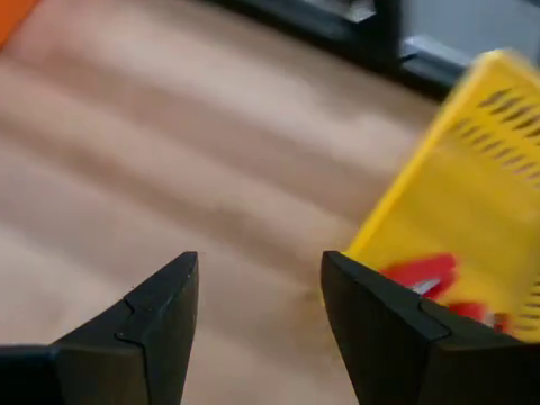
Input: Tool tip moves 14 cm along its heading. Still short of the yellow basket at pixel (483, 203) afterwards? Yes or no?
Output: No.
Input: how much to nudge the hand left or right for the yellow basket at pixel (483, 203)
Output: Right 13.7 cm.
